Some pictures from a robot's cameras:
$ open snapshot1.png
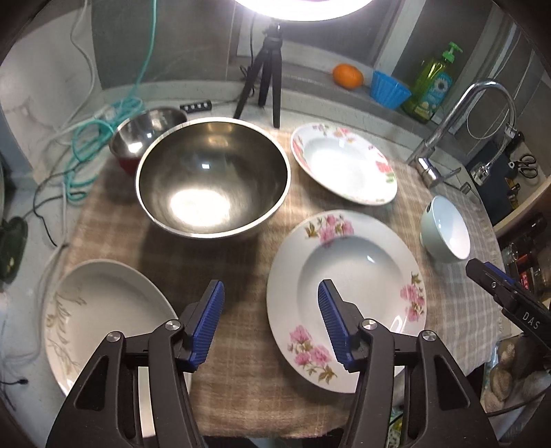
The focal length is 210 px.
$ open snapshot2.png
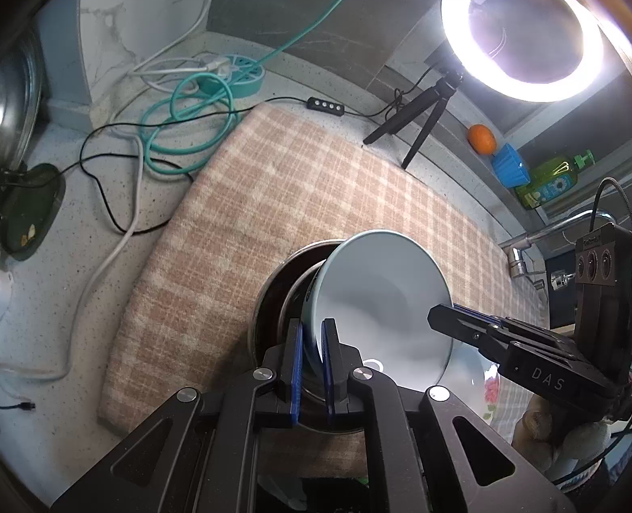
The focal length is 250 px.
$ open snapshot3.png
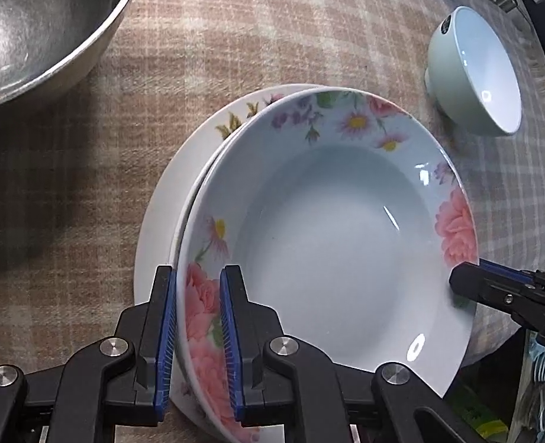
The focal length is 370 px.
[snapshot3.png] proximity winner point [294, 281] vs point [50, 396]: point [50, 396]
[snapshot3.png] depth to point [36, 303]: 0.143m
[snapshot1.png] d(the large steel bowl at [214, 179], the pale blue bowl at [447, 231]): 0.368m
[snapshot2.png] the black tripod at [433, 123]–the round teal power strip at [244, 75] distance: 0.314m
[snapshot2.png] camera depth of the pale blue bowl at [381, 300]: 0.166m
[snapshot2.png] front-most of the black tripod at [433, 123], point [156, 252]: point [156, 252]
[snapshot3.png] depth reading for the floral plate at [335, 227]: 0.174m
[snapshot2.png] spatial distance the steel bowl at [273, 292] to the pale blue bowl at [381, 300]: 0.074m
